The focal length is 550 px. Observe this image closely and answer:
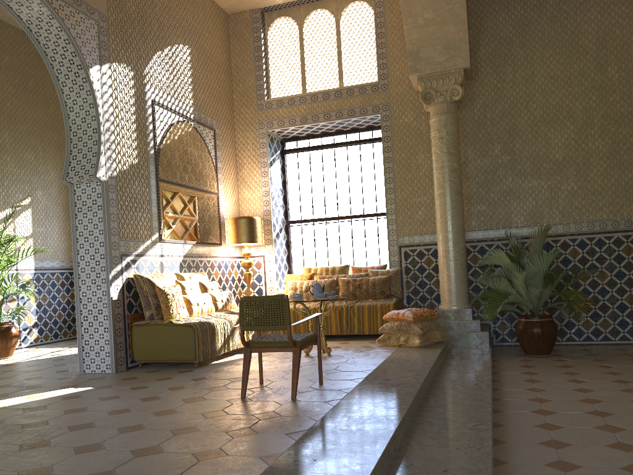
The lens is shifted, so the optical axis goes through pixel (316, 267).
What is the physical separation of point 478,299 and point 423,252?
1648 mm

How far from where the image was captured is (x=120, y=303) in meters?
9.05

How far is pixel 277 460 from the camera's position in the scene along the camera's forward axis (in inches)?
167

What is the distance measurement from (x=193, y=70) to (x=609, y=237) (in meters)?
9.36

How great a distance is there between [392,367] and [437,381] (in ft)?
2.18

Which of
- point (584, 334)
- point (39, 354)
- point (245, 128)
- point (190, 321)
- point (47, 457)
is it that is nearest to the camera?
point (47, 457)

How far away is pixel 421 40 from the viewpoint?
1101cm

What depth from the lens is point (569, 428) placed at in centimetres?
583

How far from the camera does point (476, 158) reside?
1188 cm

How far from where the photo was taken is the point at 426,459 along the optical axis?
4.60 metres

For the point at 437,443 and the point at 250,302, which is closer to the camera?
the point at 437,443

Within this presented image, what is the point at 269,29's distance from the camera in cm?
1360

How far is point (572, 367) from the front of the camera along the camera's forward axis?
356 inches

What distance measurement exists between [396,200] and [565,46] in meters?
4.64

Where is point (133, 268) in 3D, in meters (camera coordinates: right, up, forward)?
(-3.16, 0.00, 9.46)

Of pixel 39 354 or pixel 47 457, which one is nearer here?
pixel 47 457

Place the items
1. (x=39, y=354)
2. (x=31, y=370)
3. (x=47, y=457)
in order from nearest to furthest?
(x=47, y=457) → (x=31, y=370) → (x=39, y=354)

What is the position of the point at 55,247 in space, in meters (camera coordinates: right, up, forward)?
(-6.92, 0.54, 14.50)

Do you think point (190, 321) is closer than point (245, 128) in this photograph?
Yes

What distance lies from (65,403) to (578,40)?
11.5 meters

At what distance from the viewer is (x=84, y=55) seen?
8.57m

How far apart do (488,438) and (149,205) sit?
7300 mm

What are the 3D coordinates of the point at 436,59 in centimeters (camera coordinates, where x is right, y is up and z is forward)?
(241, 421, 1103)
